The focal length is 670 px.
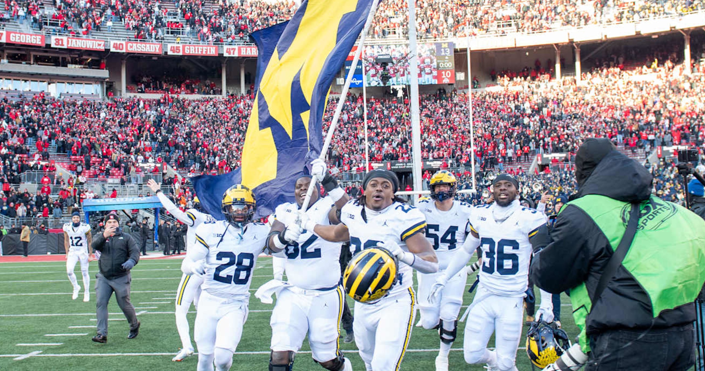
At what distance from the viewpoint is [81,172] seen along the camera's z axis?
32.3 metres

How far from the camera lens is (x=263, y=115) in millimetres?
7004

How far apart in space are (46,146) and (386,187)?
33192 mm

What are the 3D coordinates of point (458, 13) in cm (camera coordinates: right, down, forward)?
(774, -1257, 4848)

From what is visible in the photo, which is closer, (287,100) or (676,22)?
(287,100)

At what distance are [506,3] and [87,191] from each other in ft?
107

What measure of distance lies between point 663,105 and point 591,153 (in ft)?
117

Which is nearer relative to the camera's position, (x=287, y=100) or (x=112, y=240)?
(x=287, y=100)

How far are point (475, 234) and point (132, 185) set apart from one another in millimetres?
26730

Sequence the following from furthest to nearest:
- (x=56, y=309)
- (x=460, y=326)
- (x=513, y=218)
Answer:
(x=56, y=309)
(x=460, y=326)
(x=513, y=218)

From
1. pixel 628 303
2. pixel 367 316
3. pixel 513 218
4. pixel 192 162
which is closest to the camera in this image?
pixel 628 303

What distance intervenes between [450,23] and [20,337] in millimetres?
41251

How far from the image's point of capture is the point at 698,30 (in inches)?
1606

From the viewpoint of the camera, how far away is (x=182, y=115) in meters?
41.7

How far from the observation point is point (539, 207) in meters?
7.66

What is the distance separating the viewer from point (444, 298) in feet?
25.9

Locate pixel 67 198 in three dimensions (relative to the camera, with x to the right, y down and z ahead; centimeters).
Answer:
(-1229, 56, 2996)

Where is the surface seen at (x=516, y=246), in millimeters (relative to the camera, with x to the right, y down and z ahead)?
(1533, 573, 6154)

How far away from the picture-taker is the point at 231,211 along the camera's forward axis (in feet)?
21.0

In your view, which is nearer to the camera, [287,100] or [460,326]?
[287,100]

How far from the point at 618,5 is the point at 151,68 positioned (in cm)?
3299

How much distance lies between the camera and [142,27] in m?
46.2

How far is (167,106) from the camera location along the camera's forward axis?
42.9 metres
